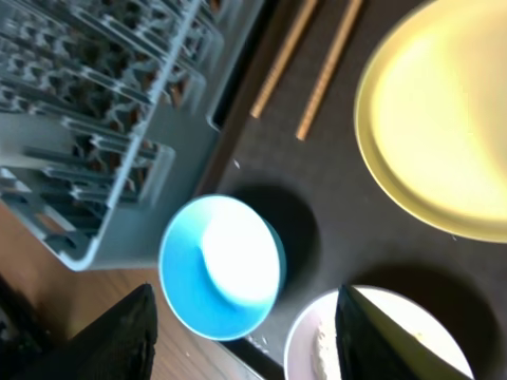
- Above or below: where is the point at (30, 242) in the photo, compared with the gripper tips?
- The point at (30, 242) appears above the gripper tips in the photo.
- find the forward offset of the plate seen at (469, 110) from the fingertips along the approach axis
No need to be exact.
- I'd say 7 in.
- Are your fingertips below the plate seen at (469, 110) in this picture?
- Yes.
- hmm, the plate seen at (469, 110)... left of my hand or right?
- right
